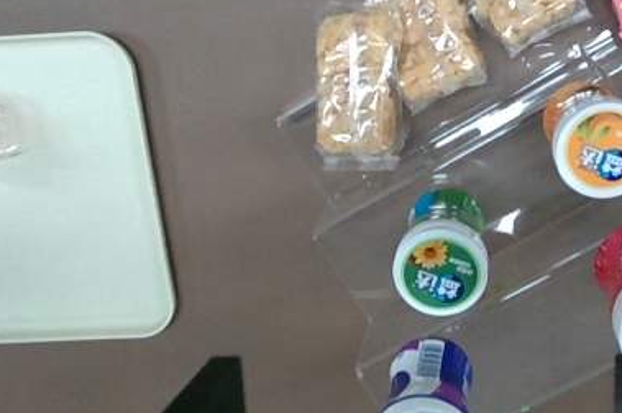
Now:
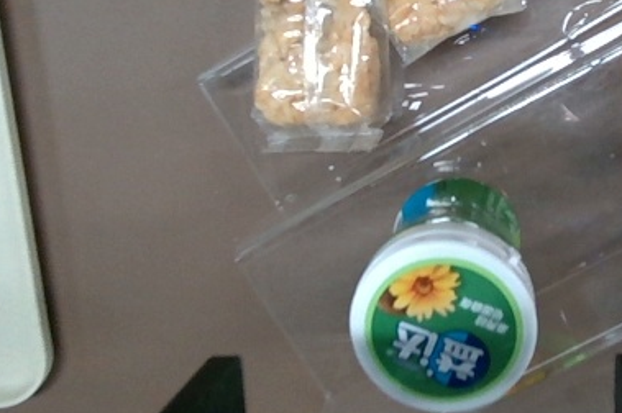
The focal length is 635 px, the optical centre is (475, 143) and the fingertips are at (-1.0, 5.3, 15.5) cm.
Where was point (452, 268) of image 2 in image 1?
[444, 242]
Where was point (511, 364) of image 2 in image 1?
[475, 289]
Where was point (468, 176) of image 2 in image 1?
[453, 185]
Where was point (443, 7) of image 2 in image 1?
[435, 80]
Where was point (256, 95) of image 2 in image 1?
[318, 134]
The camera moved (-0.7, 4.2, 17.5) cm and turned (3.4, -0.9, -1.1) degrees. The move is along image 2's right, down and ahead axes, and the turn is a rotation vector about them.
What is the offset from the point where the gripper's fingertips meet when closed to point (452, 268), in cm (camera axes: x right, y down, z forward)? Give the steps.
In image 1: (444, 242)
Lens distortion: small, but the parallax is too slight for a reliable depth
Estimated depth: about 17.7 cm
Right of the camera = (x - centre x) * depth / focal length = (452 - 475) * 17.7 / 635 = -0.6 cm
Down from the camera = (y - centre y) * depth / focal length = (268 - 143) * 17.7 / 635 = 3.5 cm
From the fingertips = (right, down, depth) - fingertips = (-0.6, 3.5, 17.7) - (-1.0, 5.3, 15.5) = (0.4, -1.8, 2.2) cm
Between the fingers? no
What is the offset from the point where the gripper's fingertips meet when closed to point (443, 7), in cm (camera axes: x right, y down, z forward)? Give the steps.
In image 1: (435, 80)
Lens distortion: small
Corrected for the turn = (435, 80) rotated by (-3.4, 0.9, 1.1) degrees = (446, 117)
Shift in y = 117 - 7 = 110 px
Pixels from centre = 117 - 143 = -26 px
Depth = (focal length * move down - pixels from centre * move ahead) / shift = (635 * 4.2 - (-26) * 17.5) / 110 = (2667 - (-455)) / 110 = 3122 / 110 = 28.4 cm
Right of the camera = (x - centre x) * depth / focal length = (443 - 475) * 28.4 / 635 = -1.4 cm
Down from the camera = (y - centre y) * depth / focal length = (7 - 143) * 28.4 / 635 = -6.1 cm
From the fingertips = (right, down, depth) - fingertips = (-1.4, -6.1, 28.4) - (-1.0, 5.3, 15.5) = (-0.4, -11.4, 12.9) cm
Between the fingers? no
